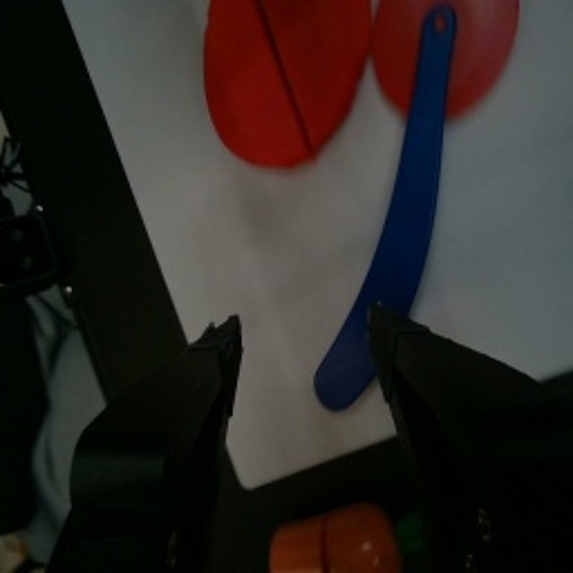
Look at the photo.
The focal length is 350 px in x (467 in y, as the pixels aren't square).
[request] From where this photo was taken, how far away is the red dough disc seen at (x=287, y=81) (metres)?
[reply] Estimated at 0.186 metres.
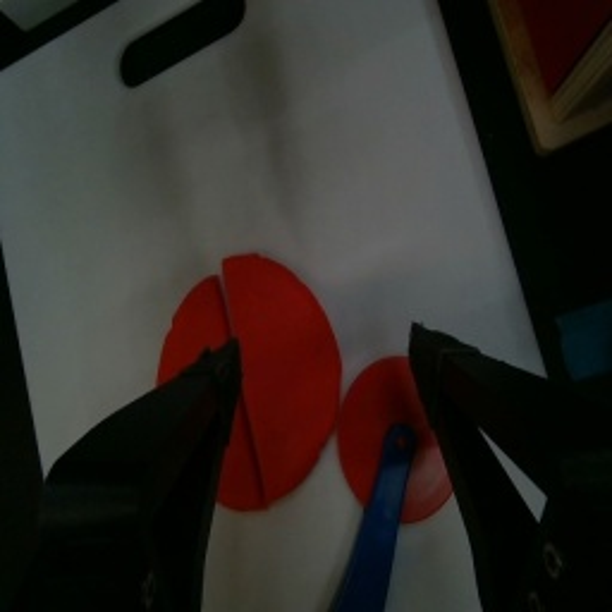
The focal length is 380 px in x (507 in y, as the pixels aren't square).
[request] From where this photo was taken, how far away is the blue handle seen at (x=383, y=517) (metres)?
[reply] Estimated at 0.174 metres.
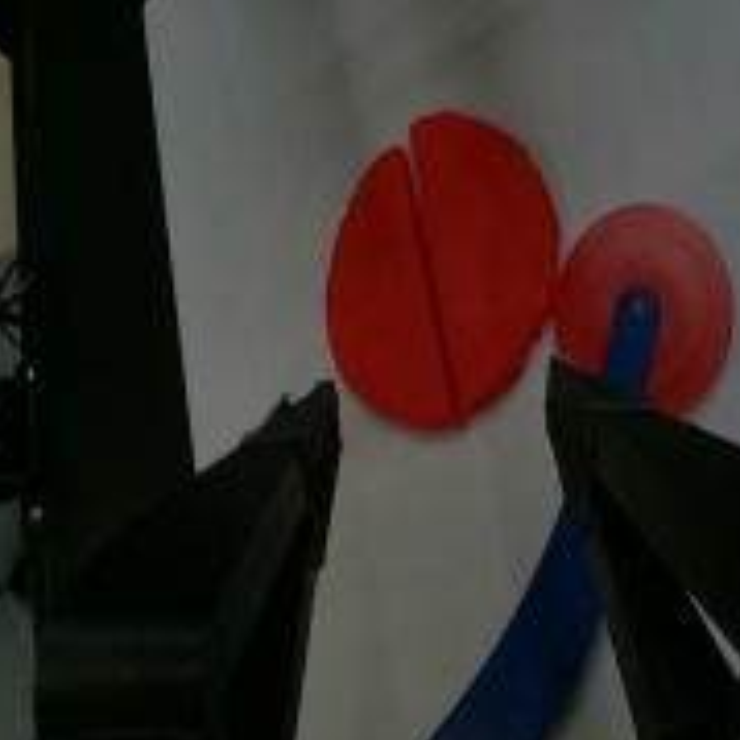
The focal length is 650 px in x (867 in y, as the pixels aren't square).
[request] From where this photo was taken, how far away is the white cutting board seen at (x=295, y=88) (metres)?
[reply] Estimated at 0.313 metres.
